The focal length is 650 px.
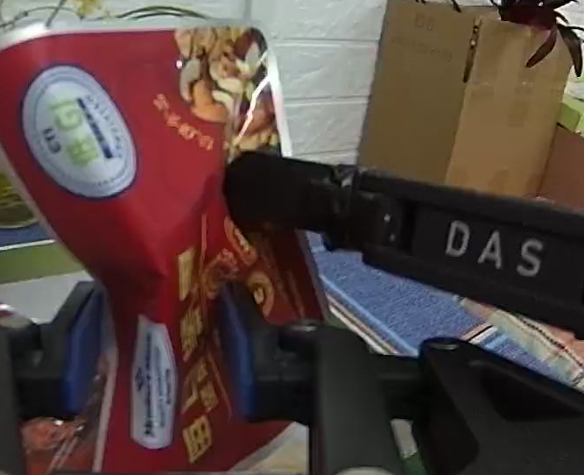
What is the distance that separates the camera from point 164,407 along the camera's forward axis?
140 mm

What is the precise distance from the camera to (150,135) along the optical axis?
0.433 feet

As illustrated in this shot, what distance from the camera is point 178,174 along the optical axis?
140 millimetres

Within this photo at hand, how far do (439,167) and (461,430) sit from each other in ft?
2.412

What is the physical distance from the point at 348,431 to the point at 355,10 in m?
0.771

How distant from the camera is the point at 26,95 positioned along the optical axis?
0.352 feet

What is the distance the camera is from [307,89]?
79.5 centimetres

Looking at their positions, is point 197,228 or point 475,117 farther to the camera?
point 475,117

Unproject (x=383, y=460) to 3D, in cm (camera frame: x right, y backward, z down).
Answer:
(1.1, -7.2, 2.6)

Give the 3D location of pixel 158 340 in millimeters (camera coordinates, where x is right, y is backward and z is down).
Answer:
(-28, -136, 22)

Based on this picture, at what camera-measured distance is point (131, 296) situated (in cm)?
13.2

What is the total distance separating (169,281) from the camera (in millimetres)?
134

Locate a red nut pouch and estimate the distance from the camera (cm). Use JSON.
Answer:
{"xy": [148, 166], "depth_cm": 13.0}

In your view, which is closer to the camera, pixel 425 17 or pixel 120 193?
pixel 120 193

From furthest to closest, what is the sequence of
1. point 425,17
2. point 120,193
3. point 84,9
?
point 425,17 > point 84,9 > point 120,193

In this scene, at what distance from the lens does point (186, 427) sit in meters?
0.145

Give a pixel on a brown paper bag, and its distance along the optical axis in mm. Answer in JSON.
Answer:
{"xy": [446, 97], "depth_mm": 761}

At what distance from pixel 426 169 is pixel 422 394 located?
0.733 m
